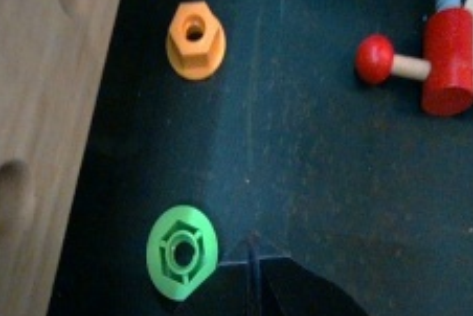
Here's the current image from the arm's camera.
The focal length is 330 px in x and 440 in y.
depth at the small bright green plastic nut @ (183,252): 168mm
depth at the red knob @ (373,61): 175mm
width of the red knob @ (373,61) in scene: 18mm
